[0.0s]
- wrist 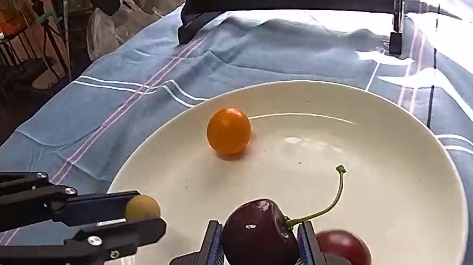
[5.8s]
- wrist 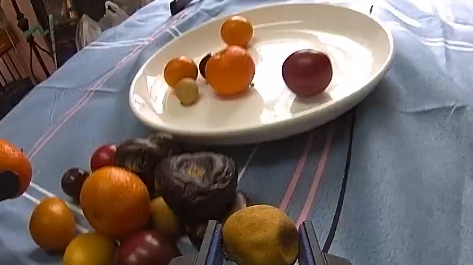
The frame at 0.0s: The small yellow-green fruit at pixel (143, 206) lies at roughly 19.0 centimeters from the camera.
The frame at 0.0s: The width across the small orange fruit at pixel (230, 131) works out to 3.6 centimeters.
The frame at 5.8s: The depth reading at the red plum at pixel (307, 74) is 24.9 centimeters.
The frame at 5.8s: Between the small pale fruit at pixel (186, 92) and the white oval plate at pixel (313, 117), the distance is 13.9 centimeters.
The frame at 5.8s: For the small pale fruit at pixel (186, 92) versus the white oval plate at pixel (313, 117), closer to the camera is the white oval plate.
